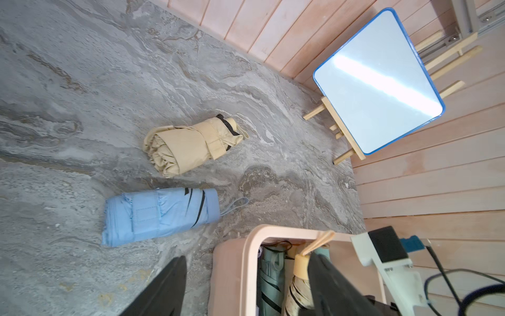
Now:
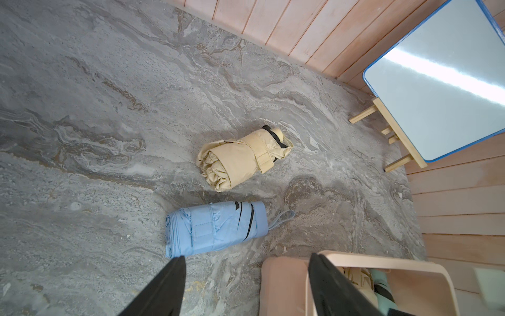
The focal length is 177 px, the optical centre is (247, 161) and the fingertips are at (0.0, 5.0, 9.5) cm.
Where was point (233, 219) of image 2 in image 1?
[181, 204]
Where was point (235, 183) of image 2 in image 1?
[184, 168]
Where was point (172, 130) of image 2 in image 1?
[116, 114]
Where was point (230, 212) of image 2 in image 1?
[178, 197]
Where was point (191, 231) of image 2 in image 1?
[132, 216]
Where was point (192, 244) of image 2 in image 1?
[132, 229]
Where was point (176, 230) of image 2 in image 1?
[115, 214]
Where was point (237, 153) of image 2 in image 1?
[187, 138]
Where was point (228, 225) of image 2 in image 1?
[175, 209]
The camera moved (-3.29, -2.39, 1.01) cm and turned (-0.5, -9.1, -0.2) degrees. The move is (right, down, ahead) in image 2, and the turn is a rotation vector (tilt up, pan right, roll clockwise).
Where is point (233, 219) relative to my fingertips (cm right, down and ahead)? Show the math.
Match in image 1: (181, 204)
Lens distortion: small
With the camera's turn undone = (181, 204) rotated by (0.5, 9.1, 0.2) degrees = (211, 200)
Parallax in x = 211 − 233 = -22 px
Pixels from centre = 211 − 247 = -36 px
Depth = (focal length × move right − pixels from centre × move ahead) / parallax = (177 × (-3.29) − (-36) × 1.01) / (-22) = (-582.33 − (-36.36)) / (-22) = -545.97 / (-22) = 24.8 cm
Right of the camera ≈ -2.0 cm
Down from the camera ≈ 7.6 cm
From the fingertips = (right, down, depth) − fingertips = (-2.0, 7.6, 24.8) − (0.0, 5.0, 9.5) = (-2.0, 2.6, 15.3) cm
Between the fingers? no
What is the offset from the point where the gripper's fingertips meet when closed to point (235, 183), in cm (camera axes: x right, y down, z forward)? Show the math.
Match in image 1: (184, 168)
Lens distortion: small
With the camera's turn undone = (184, 168) rotated by (0.5, 9.1, 0.2) degrees = (214, 166)
Parallax in x = 214 − 235 = -21 px
Pixels from centre = 214 − 247 = -33 px
Depth = (focal length × move right − pixels from centre × move ahead) / parallax = (177 × (-3.29) − (-33) × 1.01) / (-21) = (-582.33 − (-33.33)) / (-21) = -549 / (-21) = 26.1 cm
Right of the camera ≈ -1.9 cm
Down from the camera ≈ 3.0 cm
From the fingertips = (right, down, depth) − fingertips = (-1.9, 3.0, 26.1) − (0.0, 5.0, 9.5) = (-1.9, -2.0, 16.6) cm
Between the fingers? no
